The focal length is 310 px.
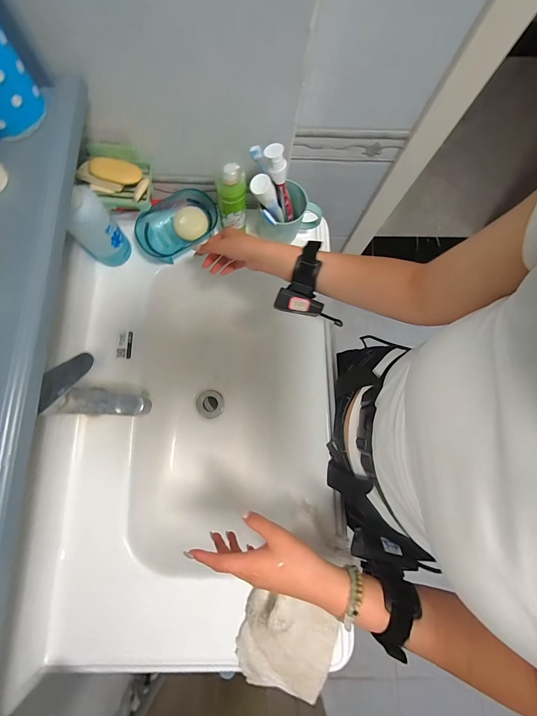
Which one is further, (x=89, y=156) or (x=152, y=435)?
(x=152, y=435)

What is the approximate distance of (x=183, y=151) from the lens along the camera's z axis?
1.667 feet

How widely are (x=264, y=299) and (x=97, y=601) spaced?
23.70 inches

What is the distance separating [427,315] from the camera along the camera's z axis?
39.5 cm

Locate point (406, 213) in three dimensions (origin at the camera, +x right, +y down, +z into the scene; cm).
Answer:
(71.0, -77.4, 162.8)

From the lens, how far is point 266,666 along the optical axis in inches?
18.81

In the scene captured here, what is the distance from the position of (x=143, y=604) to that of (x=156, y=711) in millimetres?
743

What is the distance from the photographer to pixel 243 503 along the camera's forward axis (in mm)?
649

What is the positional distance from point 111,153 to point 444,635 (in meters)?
0.776

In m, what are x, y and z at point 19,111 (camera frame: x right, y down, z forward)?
(-0.272, -0.269, 0.297)

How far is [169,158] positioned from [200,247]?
193mm

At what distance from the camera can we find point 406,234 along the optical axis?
170.4 centimetres

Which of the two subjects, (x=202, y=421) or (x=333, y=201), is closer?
(x=202, y=421)

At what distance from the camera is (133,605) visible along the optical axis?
1.627 ft

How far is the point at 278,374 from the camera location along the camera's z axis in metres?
0.737

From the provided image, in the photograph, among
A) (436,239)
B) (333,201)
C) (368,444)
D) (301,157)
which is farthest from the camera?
(436,239)

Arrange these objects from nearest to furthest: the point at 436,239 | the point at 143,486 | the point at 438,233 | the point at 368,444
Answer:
the point at 368,444 → the point at 143,486 → the point at 436,239 → the point at 438,233

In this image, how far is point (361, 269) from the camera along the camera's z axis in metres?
0.406

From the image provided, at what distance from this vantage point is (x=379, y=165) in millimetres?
686

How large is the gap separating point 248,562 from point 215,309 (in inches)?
19.00

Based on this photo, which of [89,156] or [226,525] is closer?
[89,156]

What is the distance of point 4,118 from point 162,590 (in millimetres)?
673

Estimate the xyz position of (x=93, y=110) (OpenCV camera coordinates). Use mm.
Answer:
(-268, -381, 426)
